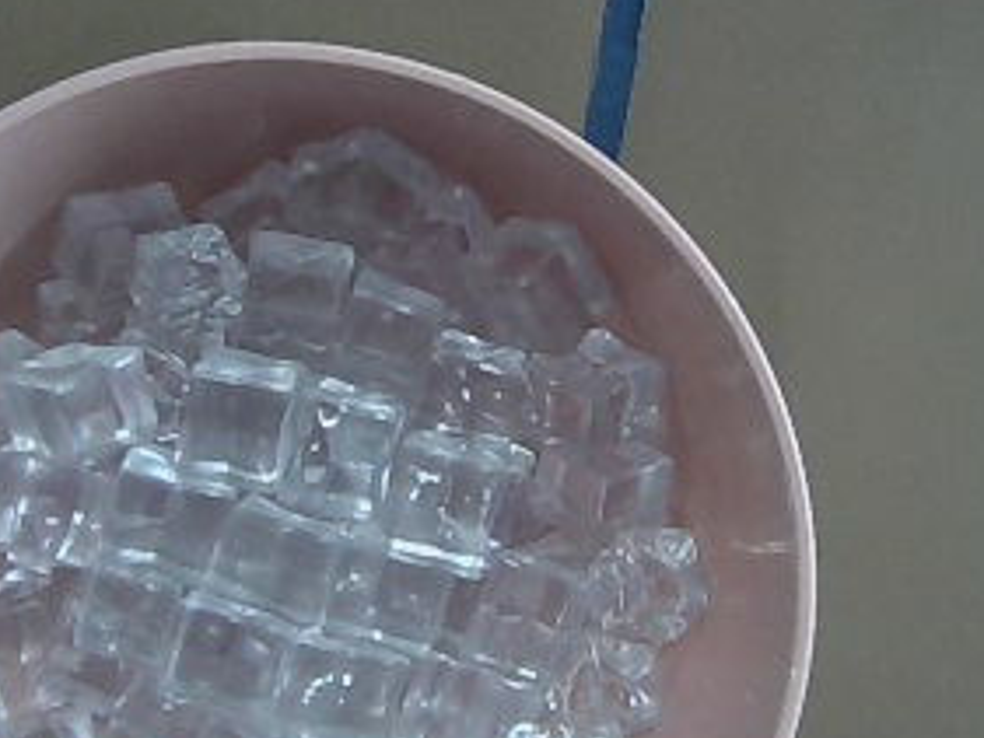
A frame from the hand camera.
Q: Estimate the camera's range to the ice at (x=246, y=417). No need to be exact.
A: 13 in
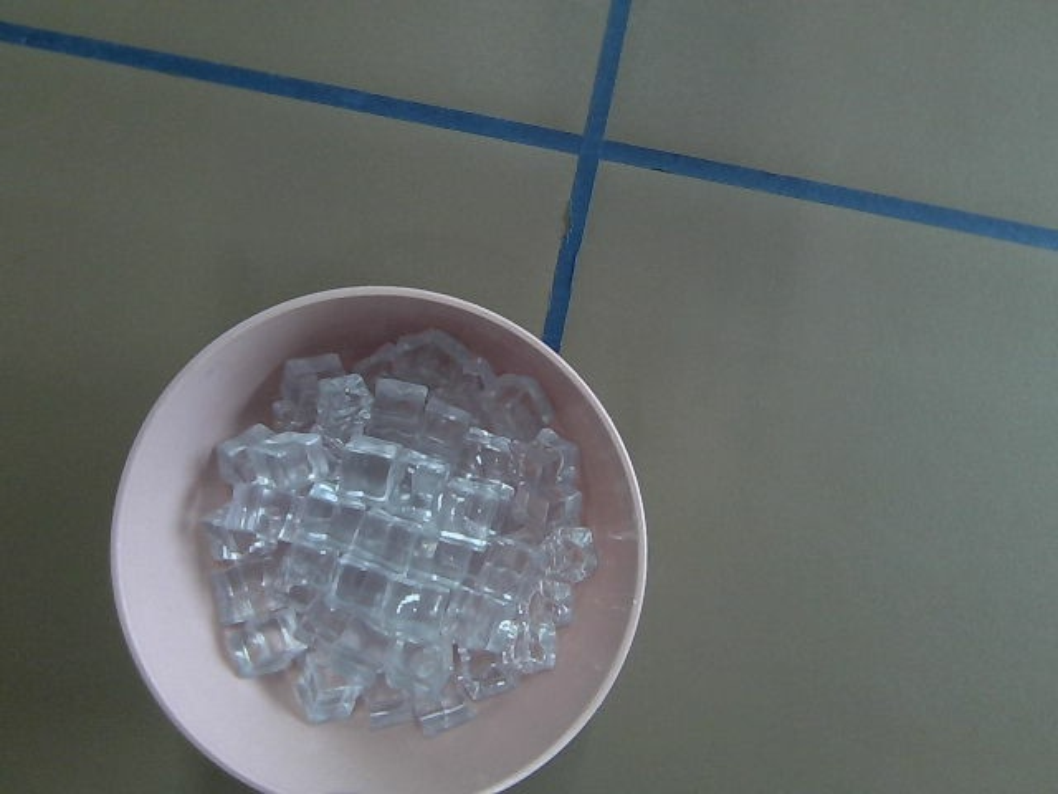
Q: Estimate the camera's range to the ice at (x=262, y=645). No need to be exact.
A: 13 in
